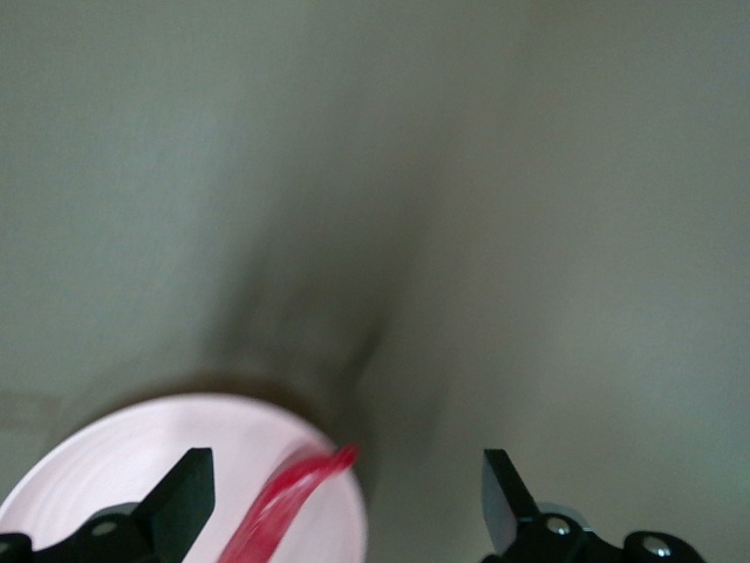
<question>At what distance from the camera does the pink plate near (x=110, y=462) appear (inches)?</question>
<answer>The depth is 9.6 inches.</answer>
<question>So is the pink plate left of the fingers, or right of them?</question>
<answer>Looks like left.</answer>
<question>What is the up/down distance the TCP must travel in the tool frame to align with the pink plate (inches)?</question>
<answer>A correction of 1.6 inches down.</answer>
